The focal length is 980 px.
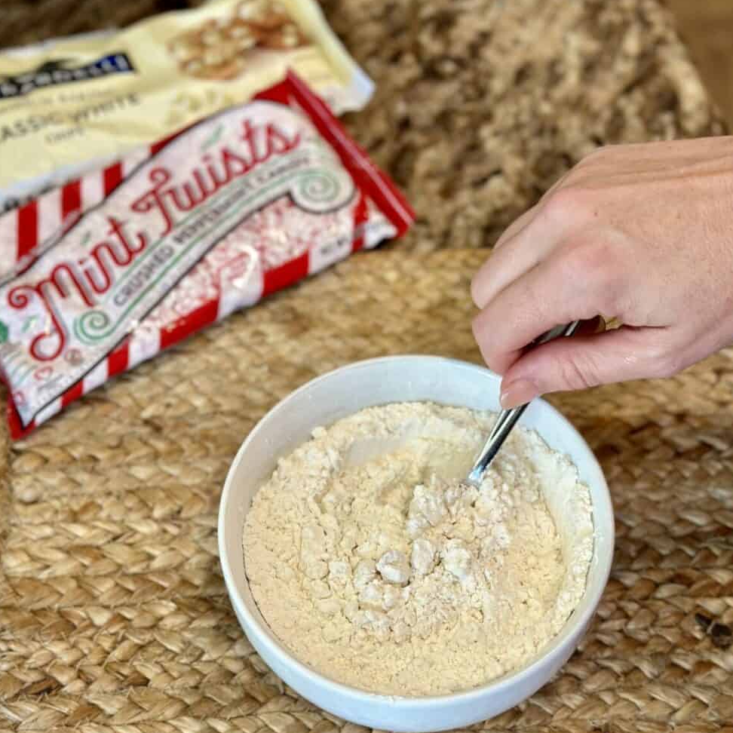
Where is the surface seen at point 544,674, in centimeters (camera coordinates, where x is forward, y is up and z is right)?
(51, -16, 9)

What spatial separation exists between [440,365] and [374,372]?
0.04 metres

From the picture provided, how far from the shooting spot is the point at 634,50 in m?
0.94

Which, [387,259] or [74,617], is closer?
[74,617]

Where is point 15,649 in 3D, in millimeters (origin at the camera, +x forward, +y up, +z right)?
(597, -172, -213)

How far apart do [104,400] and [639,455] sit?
1.29 ft

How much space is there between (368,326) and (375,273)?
0.06 metres

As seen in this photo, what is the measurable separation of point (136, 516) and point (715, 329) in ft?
1.27

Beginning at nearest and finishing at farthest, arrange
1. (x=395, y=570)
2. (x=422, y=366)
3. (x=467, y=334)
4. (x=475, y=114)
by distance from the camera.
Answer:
(x=395, y=570) → (x=422, y=366) → (x=467, y=334) → (x=475, y=114)

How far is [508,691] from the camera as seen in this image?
0.50 meters

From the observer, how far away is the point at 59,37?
97 centimetres

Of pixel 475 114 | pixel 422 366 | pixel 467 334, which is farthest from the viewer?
pixel 475 114

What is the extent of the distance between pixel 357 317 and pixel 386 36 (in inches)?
13.9

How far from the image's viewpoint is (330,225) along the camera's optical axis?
81cm

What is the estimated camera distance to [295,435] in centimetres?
64

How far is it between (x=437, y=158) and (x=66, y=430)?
410 millimetres

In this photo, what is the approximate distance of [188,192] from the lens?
0.81m

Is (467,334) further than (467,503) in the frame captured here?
Yes

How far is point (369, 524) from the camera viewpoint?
0.59 m

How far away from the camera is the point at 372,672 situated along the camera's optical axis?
1.71 ft

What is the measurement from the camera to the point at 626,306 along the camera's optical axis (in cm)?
51

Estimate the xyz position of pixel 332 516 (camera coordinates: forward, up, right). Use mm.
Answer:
(589, -90, -20)

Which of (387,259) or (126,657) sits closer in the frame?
(126,657)
